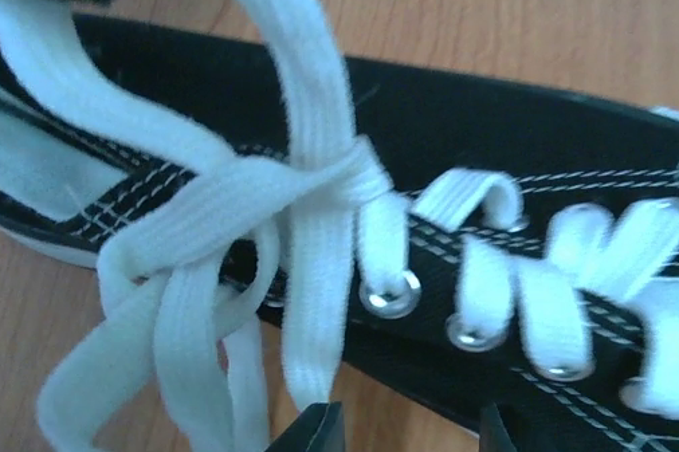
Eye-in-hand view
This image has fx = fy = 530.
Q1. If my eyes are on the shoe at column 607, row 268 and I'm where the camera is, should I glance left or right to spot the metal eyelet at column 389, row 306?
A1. left

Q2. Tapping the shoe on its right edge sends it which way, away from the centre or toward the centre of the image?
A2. toward the centre

